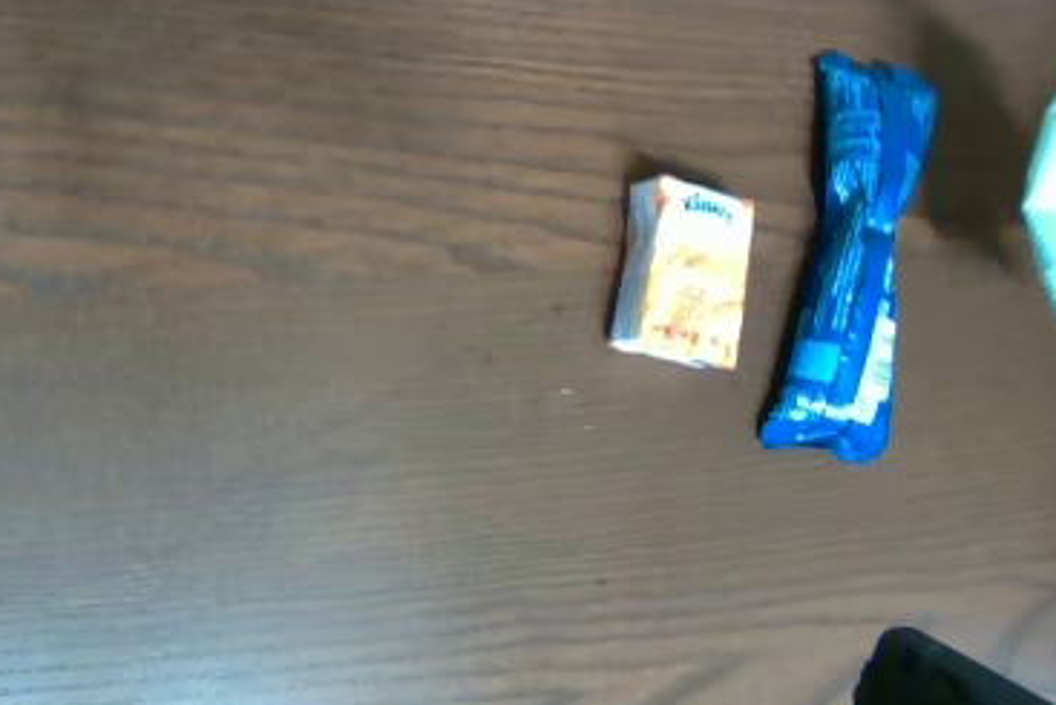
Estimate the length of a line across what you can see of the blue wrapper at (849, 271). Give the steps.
True span ≈ 19.0 cm
Opposite edges: (823, 446), (881, 65)
Apparent span = √((881 - 823)² + (446 - 65)²) = 385 px
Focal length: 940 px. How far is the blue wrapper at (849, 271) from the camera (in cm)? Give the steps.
Distance from the camera = focal length · true span / apparent span = 940 · 19.0 / 385 = 46.4 cm
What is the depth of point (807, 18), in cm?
46.3
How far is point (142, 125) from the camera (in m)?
0.36
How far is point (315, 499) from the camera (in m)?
0.37
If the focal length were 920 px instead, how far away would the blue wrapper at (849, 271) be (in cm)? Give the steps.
Distance from the camera = focal length · true span / apparent span = 920 · 19.0 / 385 = 45.4 cm
